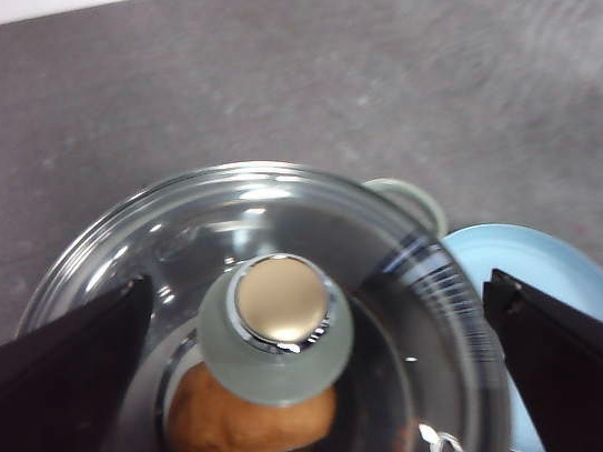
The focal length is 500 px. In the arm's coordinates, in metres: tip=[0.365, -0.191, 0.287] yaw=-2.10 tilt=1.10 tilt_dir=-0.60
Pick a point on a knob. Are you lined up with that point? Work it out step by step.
Knob: pixel (278, 327)
Spot straight below the gripper: (284, 430)
Error right in the picture ≈ -0.007 m
Error up in the picture ≈ 0.028 m
Picture right, in the arm's axes = (cos(yaw), sin(yaw)) = (cos(-2.10), sin(-2.10)) = (-0.505, -0.863)
Picture up, in the arm's axes = (-sin(yaw), cos(yaw)) = (0.863, -0.505)
Move = error right × picture right + error up × picture up = -0.007 × (-0.505, -0.863) + 0.028 × (0.863, -0.505) = (0.028, -0.008) m
New position = tip + move = (0.365, -0.191) + (0.028, -0.008) = (0.393, -0.199) m
Distance to move = √(0.028² + (-0.008)²) = 0.029 m
Lined up (within 0.02 m)? 0.029 ≥ 0.02, so no
